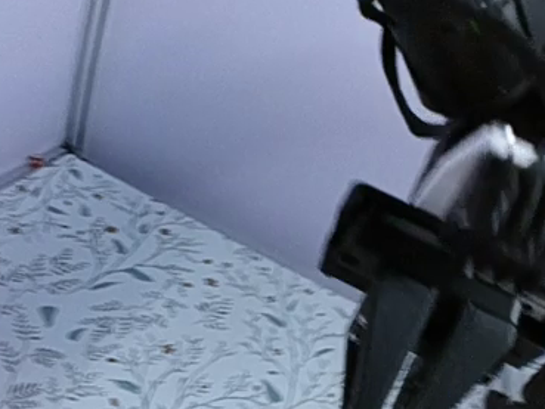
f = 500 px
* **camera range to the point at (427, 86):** 20.2cm.
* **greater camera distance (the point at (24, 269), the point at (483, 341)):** The point at (24, 269).
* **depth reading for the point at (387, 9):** 19.0cm.
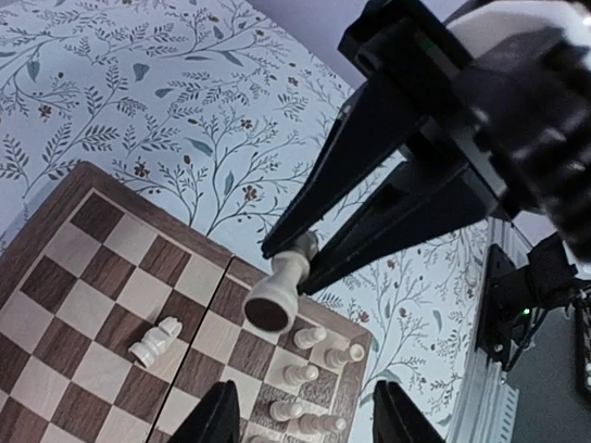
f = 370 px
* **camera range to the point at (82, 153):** 28.2cm.
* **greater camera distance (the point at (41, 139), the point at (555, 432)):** The point at (555, 432).
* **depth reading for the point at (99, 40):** 34.5cm.
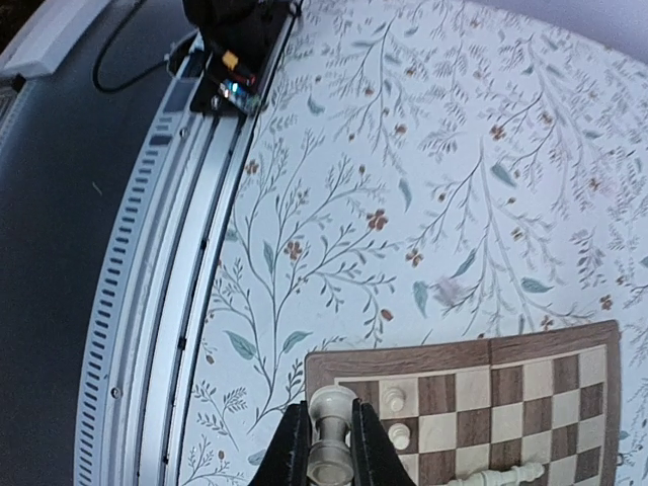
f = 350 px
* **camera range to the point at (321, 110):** 33.5cm.
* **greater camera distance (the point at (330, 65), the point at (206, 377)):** The point at (330, 65).
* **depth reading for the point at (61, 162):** 34.9cm.
